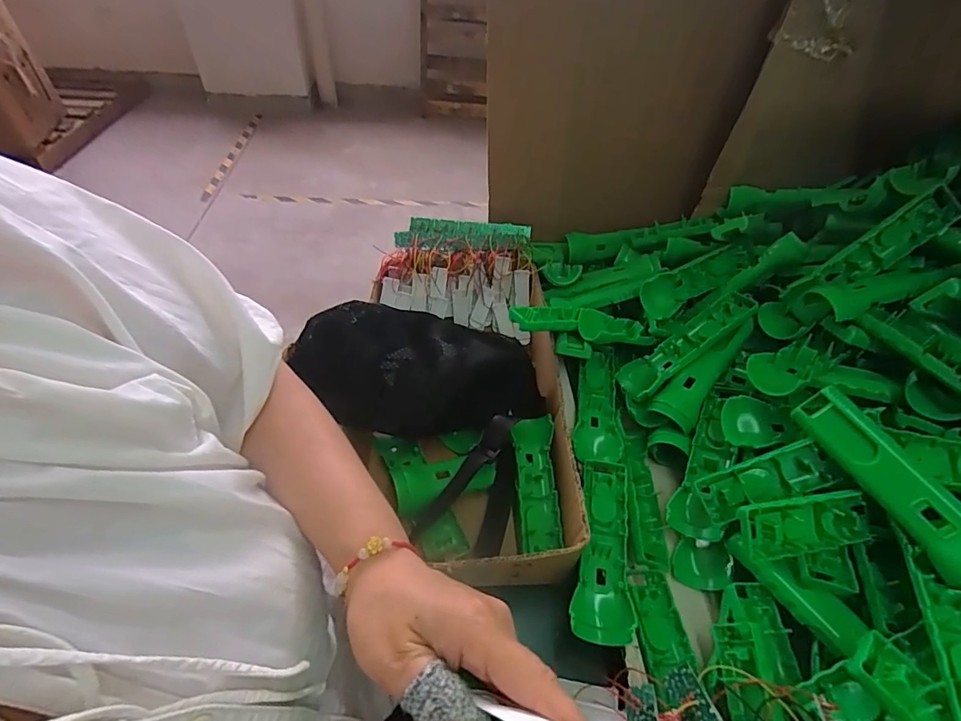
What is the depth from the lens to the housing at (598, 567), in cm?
44.3
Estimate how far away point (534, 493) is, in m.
0.47
